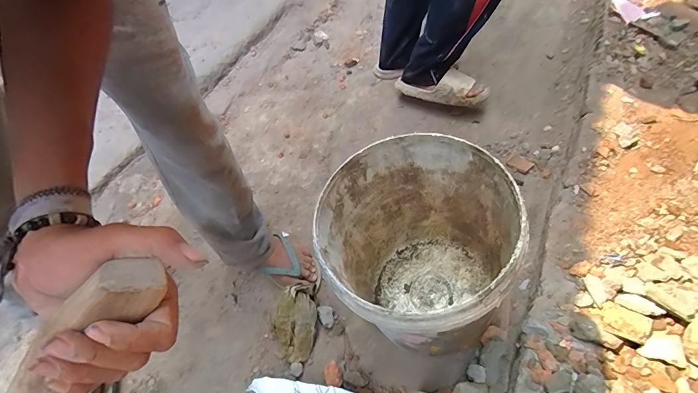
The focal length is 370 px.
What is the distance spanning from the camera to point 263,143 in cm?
116.6

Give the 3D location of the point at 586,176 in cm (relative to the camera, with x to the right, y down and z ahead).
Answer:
(53.5, -4.4, 83.8)

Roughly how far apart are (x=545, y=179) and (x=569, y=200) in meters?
0.20

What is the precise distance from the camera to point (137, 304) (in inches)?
9.34

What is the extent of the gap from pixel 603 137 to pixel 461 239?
446 mm

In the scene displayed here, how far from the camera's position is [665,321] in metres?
0.63

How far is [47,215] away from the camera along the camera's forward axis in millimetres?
245

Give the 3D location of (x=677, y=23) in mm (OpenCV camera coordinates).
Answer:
(1011, -531, 1144)

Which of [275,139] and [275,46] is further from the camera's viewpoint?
[275,46]

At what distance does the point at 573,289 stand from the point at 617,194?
0.942ft

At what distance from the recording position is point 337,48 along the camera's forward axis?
4.531 feet

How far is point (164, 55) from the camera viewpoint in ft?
1.54

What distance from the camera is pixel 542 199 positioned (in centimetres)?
96.6

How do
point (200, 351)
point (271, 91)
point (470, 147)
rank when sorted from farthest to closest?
1. point (271, 91)
2. point (200, 351)
3. point (470, 147)

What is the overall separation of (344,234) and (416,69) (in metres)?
0.63

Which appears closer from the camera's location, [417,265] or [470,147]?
[470,147]

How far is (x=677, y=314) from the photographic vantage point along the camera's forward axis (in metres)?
0.61

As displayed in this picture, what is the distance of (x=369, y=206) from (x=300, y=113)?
609 mm

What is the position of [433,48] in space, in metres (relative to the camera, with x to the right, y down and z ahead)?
(0.229, -0.399, 1.006)

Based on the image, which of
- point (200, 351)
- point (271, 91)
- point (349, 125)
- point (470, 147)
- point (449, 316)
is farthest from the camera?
point (271, 91)

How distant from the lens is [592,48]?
3.661 feet

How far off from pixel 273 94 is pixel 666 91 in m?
1.16
